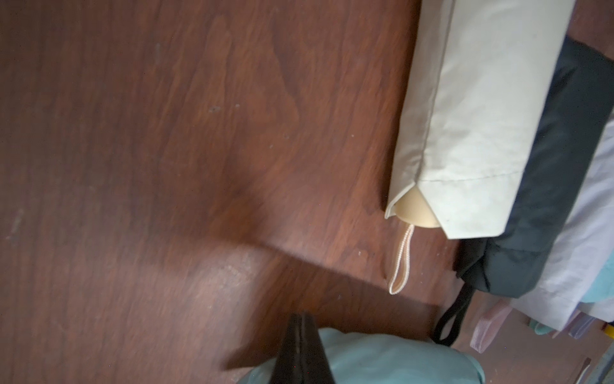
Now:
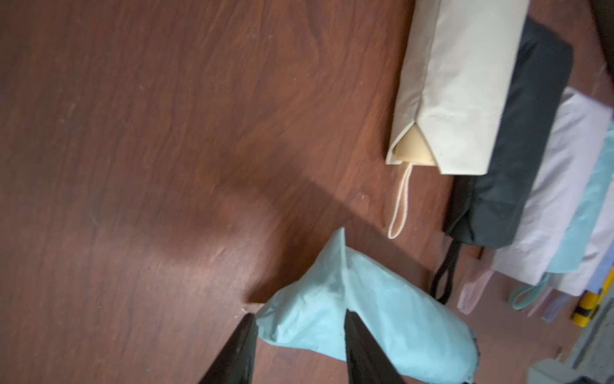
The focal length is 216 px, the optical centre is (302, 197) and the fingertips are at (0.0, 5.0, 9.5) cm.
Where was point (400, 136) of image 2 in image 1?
[399, 196]
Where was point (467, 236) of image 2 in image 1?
[481, 283]
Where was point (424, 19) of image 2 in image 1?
[426, 63]
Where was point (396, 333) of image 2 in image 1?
out of view
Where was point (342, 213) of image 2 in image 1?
[336, 274]
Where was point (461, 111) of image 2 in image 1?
[472, 173]
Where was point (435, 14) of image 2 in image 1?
[439, 60]
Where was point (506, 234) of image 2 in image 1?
[527, 282]
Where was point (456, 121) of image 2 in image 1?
[466, 185]
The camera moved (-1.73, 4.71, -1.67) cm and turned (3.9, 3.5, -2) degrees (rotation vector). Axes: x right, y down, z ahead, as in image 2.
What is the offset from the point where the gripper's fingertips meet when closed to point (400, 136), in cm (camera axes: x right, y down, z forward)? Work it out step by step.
In image 1: (399, 196)
Lens distortion: small
With the camera's turn undone = (399, 196) rotated by (-3.9, -3.5, 2) degrees = (383, 214)
Disparity in y = 214 − 136 = 78 px
Pixels from centre = 214 − 197 = 17 px
Depth = (focal length × move down − pixels from centre × move ahead) / disparity = (216 × 4.71 − 17 × (-1.67)) / 78 = (1017.36 − (-28.39)) / 78 = 1045.75 / 78 = 13.4 cm
Right of the camera ≈ 6.1 cm
Down from the camera ≈ -3.6 cm
Offset = (right, down, depth) − fingertips = (6.1, -3.6, 13.4) − (0.0, 5.0, 9.5) = (6.1, -8.6, 3.9) cm
Between the fingers? no
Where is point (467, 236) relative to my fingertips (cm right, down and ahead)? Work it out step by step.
In image 1: (481, 283)
Lens distortion: small
With the camera's turn undone = (481, 283) rotated by (-3.9, -3.5, 2) degrees = (461, 302)
Disparity in y = 302 − 236 = 66 px
Pixels from centre = 302 − 197 = 105 px
Depth = (focal length × move down − pixels from centre × move ahead) / disparity = (216 × 4.71 − 105 × (-1.67)) / 66 = (1017.36 − (-175.35)) / 66 = 1192.71 / 66 = 18.1 cm
Right of the camera ≈ 13.9 cm
Down from the camera ≈ 3.0 cm
Offset = (right, down, depth) − fingertips = (13.9, 3.0, 18.1) − (0.0, 5.0, 9.5) = (13.9, -2.0, 8.6) cm
Between the fingers? no
